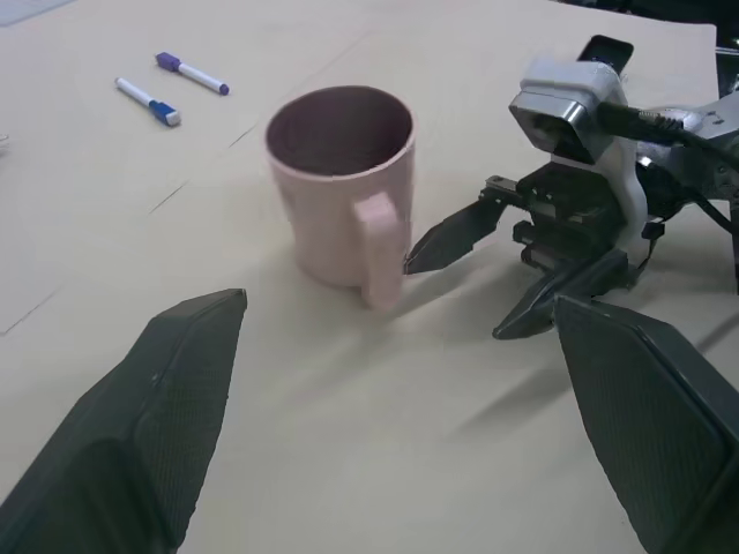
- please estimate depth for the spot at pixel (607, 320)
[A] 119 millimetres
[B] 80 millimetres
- B
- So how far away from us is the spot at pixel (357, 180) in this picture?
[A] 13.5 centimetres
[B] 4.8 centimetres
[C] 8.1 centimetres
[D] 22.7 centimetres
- D
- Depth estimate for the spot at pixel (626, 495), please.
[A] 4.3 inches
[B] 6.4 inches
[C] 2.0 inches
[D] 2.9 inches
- D
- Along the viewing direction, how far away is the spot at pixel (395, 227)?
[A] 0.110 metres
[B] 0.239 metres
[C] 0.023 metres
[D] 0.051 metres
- B
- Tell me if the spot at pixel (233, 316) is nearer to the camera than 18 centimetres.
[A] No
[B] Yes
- B
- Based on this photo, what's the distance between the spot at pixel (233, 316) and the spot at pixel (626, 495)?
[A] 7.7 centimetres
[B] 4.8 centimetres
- A
